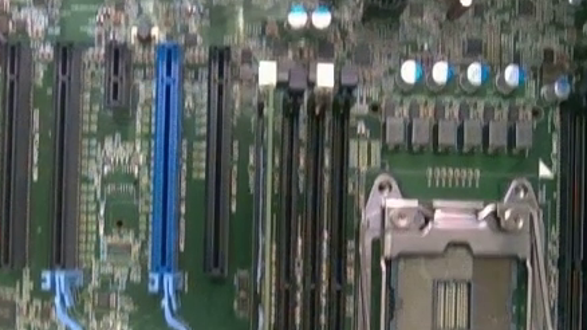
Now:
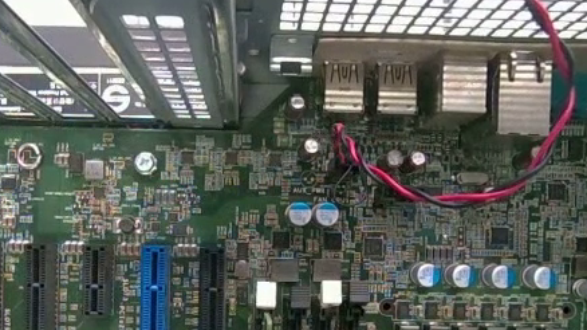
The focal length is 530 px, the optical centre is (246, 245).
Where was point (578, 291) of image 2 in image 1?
[545, 96]
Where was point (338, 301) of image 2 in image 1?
[331, 84]
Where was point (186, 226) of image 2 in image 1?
[197, 36]
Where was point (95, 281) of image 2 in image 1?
[116, 73]
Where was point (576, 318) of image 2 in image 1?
[544, 121]
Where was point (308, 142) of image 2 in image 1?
out of view
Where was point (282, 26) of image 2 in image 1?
out of view
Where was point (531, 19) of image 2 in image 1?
out of view
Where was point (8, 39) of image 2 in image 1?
out of view
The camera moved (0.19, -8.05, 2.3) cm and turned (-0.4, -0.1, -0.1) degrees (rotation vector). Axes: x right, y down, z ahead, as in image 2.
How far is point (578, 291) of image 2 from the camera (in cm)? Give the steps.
In image 1: (545, 96)
Lens distortion: small
Without the rotation = (545, 96) rotated by (0.4, 0.1, 0.1) degrees = (547, 92)
Shift in y = 92 − 291 = -199 px
Pixels from centre = 92 − 245 = -153 px
Depth = (focal length × move down − pixels from centre × move ahead) ÷ shift = (530 × (-8.05) − (-153) × 2.3) ÷ (-199) = (-4266.5 − (-351.9)) ÷ (-199) = -3914.6 ÷ (-199) = 19.7 cm
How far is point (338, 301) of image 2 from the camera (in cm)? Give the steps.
In image 1: (331, 84)
Lens distortion: small
Without the rotation = (331, 84) rotated by (0.4, 0.1, 0.1) degrees = (332, 80)
Shift in y = 80 − 301 = -221 px
Pixels from centre = 80 − 245 = -165 px
Depth = (focal length × move down − pixels from centre × move ahead) ÷ shift = (530 × (-8.05) − (-165) × 2.3) ÷ (-221) = (-4266.5 − (-379.5)) ÷ (-221) = -3887 ÷ (-221) = 17.6 cm
